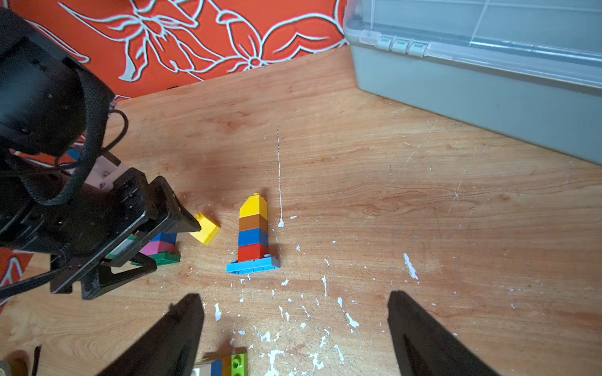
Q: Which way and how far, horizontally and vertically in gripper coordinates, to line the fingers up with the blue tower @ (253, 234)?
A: left by 5.9 cm, then down by 10.2 cm
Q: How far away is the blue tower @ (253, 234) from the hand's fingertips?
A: 20.7 cm
